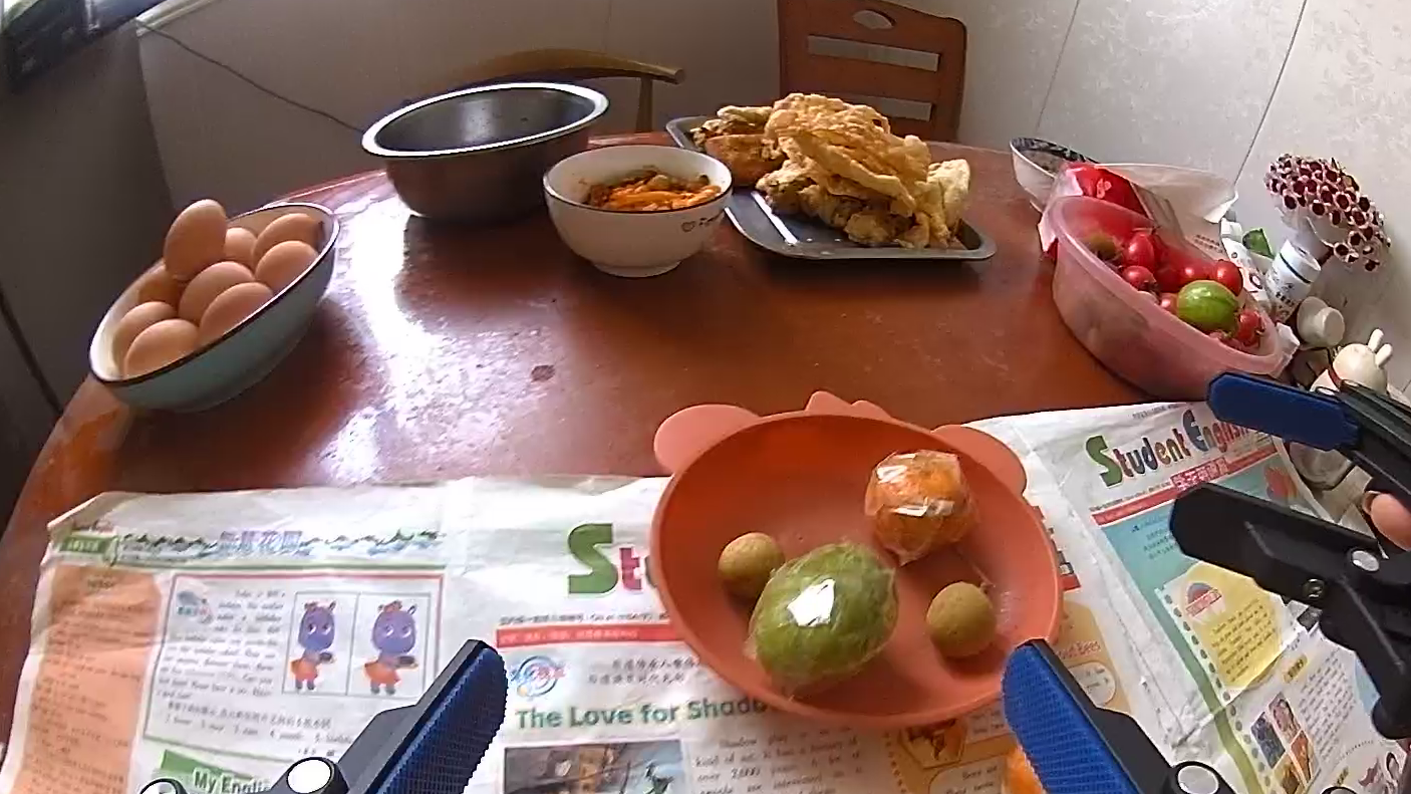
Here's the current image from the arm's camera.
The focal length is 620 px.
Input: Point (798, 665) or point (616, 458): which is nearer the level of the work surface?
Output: point (616, 458)
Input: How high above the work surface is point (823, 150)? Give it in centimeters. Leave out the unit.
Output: 6
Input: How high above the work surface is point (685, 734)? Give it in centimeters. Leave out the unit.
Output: 0
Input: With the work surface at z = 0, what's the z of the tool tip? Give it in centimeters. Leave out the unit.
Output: 8
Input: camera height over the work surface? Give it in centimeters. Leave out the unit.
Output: 20
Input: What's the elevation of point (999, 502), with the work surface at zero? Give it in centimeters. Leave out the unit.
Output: 2
